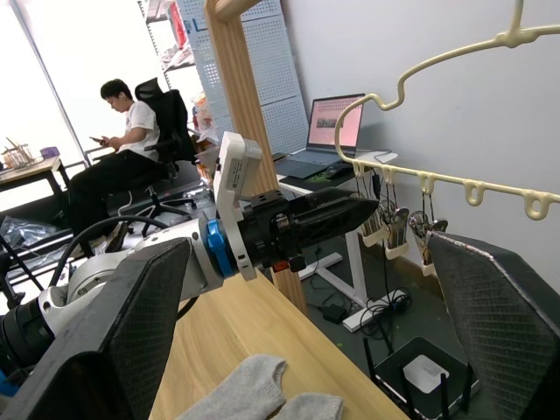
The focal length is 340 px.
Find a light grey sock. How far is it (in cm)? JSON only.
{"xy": [310, 406], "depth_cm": 36.1}
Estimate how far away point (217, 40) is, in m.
0.465
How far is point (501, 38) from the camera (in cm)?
20.6
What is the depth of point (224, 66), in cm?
48.5
